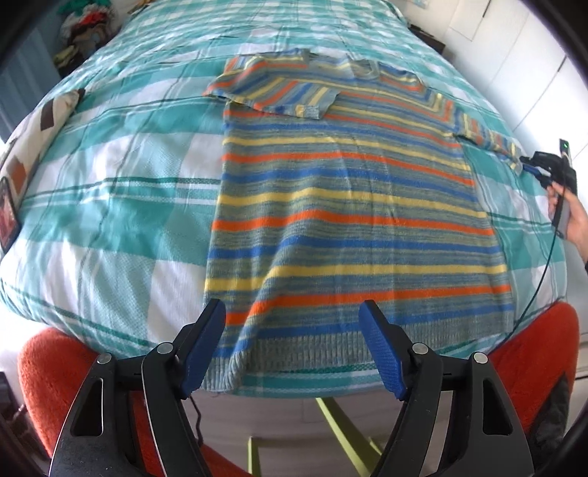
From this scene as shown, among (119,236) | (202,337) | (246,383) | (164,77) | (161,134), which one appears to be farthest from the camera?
(164,77)

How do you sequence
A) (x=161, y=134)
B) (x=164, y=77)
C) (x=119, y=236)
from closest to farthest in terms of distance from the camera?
(x=119, y=236) → (x=161, y=134) → (x=164, y=77)

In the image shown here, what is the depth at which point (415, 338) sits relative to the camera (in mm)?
168

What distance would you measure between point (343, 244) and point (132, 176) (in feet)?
0.809

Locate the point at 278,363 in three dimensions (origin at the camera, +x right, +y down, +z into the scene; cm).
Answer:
(-1.0, 9.1, 15.6)

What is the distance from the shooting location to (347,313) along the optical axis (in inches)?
6.79

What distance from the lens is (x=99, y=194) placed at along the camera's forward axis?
7.89 inches

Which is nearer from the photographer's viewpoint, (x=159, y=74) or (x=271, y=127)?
(x=271, y=127)

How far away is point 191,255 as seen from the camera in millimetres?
183

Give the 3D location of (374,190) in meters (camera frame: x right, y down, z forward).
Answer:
(0.087, -0.055, 0.221)

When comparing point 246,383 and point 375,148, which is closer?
point 246,383

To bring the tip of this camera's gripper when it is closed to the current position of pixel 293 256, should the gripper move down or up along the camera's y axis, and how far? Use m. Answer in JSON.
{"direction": "up", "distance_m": 0.024}

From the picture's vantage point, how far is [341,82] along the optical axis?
0.307 metres

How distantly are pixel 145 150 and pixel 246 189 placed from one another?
0.154 metres

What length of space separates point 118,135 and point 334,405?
2.241 ft

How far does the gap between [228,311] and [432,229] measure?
0.219 meters

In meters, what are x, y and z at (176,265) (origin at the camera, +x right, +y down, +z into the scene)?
(-0.100, 0.019, 0.177)

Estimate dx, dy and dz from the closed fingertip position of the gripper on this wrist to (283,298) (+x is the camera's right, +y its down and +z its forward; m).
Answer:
(-0.006, 0.008, 0.043)

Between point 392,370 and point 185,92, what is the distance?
0.413 meters

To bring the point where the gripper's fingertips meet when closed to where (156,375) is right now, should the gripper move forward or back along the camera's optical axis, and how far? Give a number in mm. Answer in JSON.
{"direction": "back", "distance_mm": 76}

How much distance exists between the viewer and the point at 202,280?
0.575 ft

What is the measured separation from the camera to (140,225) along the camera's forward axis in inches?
7.46

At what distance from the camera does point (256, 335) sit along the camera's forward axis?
0.529 feet

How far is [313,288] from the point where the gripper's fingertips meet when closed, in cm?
5.1

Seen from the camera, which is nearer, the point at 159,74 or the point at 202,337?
the point at 202,337

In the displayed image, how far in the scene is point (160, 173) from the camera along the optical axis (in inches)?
8.46

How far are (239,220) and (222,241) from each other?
0.081ft
